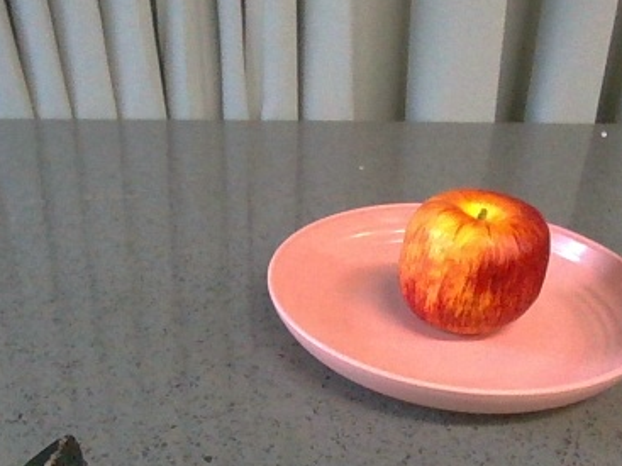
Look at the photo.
Input: Which is the far one, the plate at (338, 294) or the surface at (322, 204)?
Output: the surface at (322, 204)
Input: Depth to the surface at (497, 143), please. No need to be exact.
Output: 67 cm
Input: depth check: the surface at (221, 136) beyond the surface at (151, 456)?
Output: yes
Input: What distance is the surface at (229, 16) from the camera at? No need to be exact.
Output: 68 cm
Input: Tell me the distance between the surface at (439, 122) and the surface at (229, 16). No need to be exact.
Output: 24 cm
